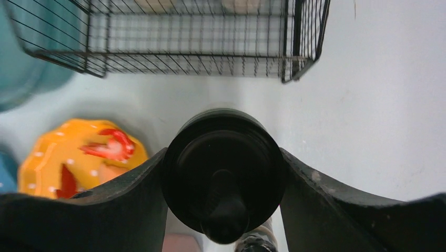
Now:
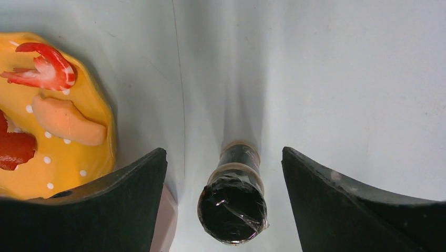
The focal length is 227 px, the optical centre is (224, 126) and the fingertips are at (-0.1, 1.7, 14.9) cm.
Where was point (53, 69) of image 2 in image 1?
[120, 146]
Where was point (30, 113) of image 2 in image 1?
[95, 176]
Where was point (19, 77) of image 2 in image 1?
[93, 150]
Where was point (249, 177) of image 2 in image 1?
[267, 236]
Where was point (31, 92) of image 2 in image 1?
[98, 161]
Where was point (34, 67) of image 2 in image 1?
[105, 144]
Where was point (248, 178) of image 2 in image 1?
[267, 237]
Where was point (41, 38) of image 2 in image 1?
[113, 123]
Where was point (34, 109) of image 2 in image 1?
[98, 174]
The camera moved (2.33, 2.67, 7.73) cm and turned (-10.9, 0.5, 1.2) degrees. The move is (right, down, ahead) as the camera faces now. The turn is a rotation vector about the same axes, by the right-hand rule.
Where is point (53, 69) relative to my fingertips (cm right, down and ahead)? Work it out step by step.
Match in image 1: (120, 146)
Lens distortion: small
Corrected for the turn = (120, 146) rotated by (10.9, -0.5, -1.2) degrees = (118, 105)
Parallax in x = 118 - 53 = 65 px
Pixels from centre = 118 - 224 = -106 px
Depth = (focal length * move right - pixels from centre * move ahead) / parallax = (227 * 2.33 - (-106) * 7.73) / 65 = (528.91 - (-819.38)) / 65 = 1348.29 / 65 = 20.7 cm
Right of the camera ≈ -15.8 cm
Down from the camera ≈ -5.4 cm
Offset = (right, down, depth) - fingertips = (-15.8, -5.4, 20.7) - (-0.1, 1.7, 14.9) = (-15.7, -7.1, 5.8) cm
Would the fingertips close on that exact spot? no
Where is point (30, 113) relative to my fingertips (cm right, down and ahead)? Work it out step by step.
Match in image 1: (95, 176)
Lens distortion: small
Corrected for the turn = (95, 176) rotated by (10.9, -0.5, -1.2) degrees = (96, 135)
Parallax in x = 96 - 30 = 66 px
Pixels from centre = 96 - 224 = -128 px
Depth = (focal length * move right - pixels from centre * move ahead) / parallax = (227 * 2.33 - (-128) * 7.73) / 66 = (528.91 - (-989.44)) / 66 = 1518.35 / 66 = 23.0 cm
Right of the camera ≈ -20.0 cm
Down from the camera ≈ -1.4 cm
Offset = (right, down, depth) - fingertips = (-20.0, -1.4, 23.0) - (-0.1, 1.7, 14.9) = (-19.9, -3.1, 8.1) cm
Would the fingertips close on that exact spot? no
